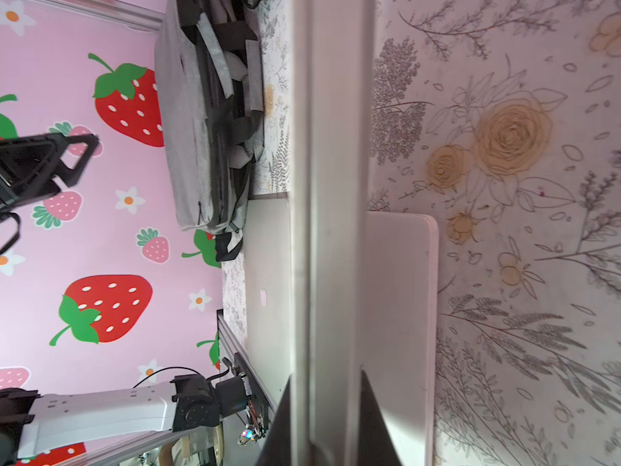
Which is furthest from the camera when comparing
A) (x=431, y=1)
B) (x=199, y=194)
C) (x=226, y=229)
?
(x=226, y=229)

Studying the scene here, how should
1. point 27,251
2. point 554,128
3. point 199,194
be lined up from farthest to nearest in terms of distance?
1. point 27,251
2. point 199,194
3. point 554,128

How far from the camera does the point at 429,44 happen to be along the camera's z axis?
0.190 metres

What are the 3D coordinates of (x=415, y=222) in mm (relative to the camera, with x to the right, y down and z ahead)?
(77, -7, 202)

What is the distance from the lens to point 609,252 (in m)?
0.119

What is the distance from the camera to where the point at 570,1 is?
12.4 centimetres

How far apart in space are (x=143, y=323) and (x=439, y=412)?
81.1 cm

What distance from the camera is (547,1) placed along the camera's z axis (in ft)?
0.431

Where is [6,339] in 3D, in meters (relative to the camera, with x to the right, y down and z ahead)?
(-0.669, 0.218, 0.665)

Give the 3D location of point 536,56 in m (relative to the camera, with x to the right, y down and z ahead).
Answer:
(0.115, -0.084, 0.137)

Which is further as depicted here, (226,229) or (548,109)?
(226,229)

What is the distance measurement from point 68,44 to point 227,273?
594 millimetres

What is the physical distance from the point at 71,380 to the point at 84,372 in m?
0.028

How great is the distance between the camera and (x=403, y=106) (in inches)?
8.41

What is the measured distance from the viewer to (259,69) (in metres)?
0.449

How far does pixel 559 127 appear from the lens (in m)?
0.131

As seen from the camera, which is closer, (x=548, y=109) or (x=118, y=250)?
(x=548, y=109)

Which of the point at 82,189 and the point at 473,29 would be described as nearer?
the point at 473,29

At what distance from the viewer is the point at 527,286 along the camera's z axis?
0.485ft

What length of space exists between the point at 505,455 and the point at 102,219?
0.853 m

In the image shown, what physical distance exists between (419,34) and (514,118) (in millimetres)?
95

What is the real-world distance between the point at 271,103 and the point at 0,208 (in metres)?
0.345

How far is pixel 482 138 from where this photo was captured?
163mm
